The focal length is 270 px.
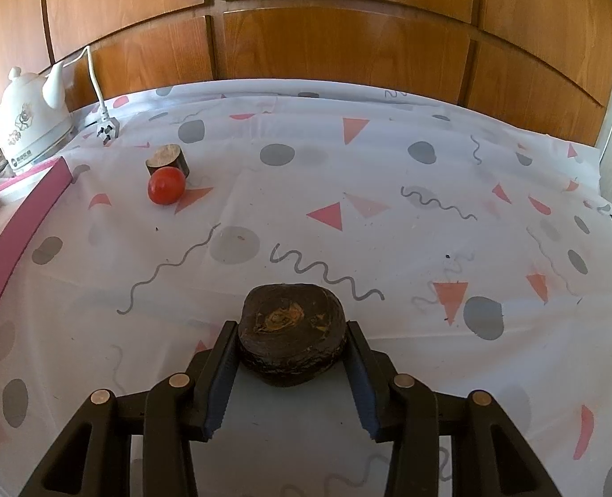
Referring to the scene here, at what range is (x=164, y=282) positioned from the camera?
136 mm

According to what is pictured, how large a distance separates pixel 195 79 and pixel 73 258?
1.139ft

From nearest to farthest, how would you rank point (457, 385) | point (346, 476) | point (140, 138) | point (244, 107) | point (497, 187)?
1. point (346, 476)
2. point (457, 385)
3. point (497, 187)
4. point (140, 138)
5. point (244, 107)

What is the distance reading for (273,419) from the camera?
0.094 metres

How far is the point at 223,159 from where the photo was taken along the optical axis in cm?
22.7

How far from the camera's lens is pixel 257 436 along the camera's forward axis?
8.9 centimetres

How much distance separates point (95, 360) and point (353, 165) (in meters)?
0.232

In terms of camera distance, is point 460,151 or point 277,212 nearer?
point 277,212

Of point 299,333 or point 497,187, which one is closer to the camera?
point 299,333

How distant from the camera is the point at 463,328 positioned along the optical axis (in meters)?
0.126

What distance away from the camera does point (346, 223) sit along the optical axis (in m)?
0.178

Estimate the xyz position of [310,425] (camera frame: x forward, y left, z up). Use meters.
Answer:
(0.094, -0.003, -0.071)

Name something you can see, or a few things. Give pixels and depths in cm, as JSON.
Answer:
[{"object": "red tomato", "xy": [166, 185], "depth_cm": 17.6}, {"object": "patterned tablecloth", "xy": [386, 212], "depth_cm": 18.8}, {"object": "dark flattened fruit", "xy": [292, 332], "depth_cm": 10.0}]

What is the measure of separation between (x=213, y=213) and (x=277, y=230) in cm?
4.8

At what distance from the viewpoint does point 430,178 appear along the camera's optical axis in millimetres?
222

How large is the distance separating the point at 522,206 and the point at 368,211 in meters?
0.177

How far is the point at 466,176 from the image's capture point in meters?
0.228

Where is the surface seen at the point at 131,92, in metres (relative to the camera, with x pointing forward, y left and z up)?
(0.354, 0.304, 0.281)
